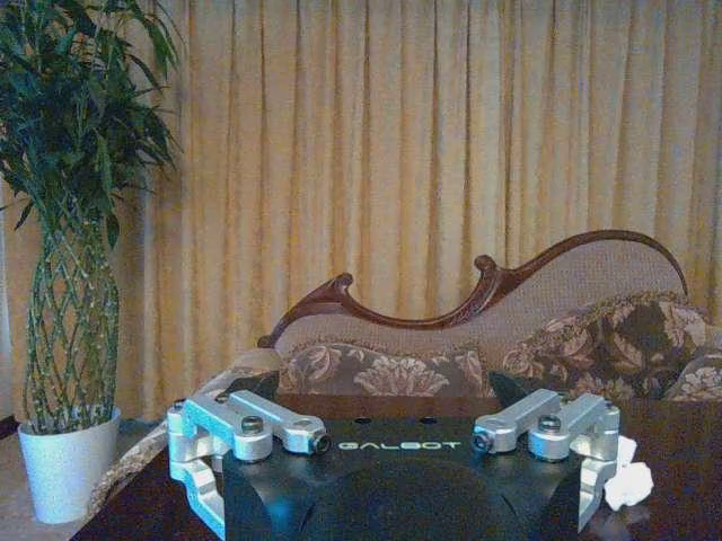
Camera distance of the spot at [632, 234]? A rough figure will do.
1.75m
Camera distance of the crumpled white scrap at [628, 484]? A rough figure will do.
0.36m
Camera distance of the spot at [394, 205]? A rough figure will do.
2.26m
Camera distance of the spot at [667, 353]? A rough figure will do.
1.44m
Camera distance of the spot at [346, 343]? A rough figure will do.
1.57m
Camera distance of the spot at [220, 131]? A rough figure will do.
2.26m
